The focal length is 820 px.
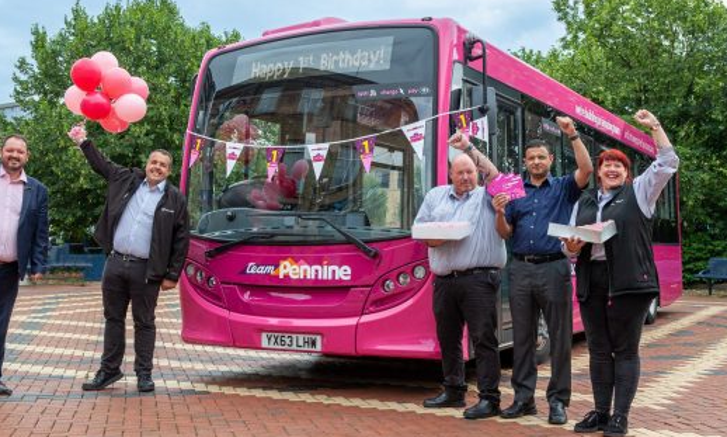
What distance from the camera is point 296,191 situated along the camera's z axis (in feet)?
22.0

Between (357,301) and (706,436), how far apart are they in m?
2.65

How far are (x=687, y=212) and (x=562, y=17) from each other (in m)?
13.0

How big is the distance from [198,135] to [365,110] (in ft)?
5.49

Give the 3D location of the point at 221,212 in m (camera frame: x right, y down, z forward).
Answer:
(-1.23, -0.05, 7.04)

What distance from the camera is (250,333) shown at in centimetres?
678

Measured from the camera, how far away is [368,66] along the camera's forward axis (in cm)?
677

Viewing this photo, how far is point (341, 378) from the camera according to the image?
7599 mm

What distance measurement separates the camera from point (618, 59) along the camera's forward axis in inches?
1016

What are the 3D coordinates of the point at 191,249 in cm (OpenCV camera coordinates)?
(-150, 27, 713)

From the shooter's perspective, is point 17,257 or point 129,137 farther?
point 129,137

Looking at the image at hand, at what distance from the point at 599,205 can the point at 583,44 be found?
89.4ft

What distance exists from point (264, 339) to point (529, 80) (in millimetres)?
3706

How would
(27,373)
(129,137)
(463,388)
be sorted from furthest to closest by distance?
1. (129,137)
2. (27,373)
3. (463,388)

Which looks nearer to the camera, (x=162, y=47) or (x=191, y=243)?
(x=191, y=243)

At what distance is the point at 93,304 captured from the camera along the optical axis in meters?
15.8

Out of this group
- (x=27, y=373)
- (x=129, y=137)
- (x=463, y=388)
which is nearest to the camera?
(x=463, y=388)

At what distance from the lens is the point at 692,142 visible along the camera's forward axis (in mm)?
23786

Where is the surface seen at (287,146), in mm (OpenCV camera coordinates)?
(-642, -600, 6844)

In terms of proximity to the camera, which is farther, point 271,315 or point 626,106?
point 626,106

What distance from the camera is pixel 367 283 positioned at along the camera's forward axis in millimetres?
6447

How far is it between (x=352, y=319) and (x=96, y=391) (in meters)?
2.21

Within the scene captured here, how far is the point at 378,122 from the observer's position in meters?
6.62
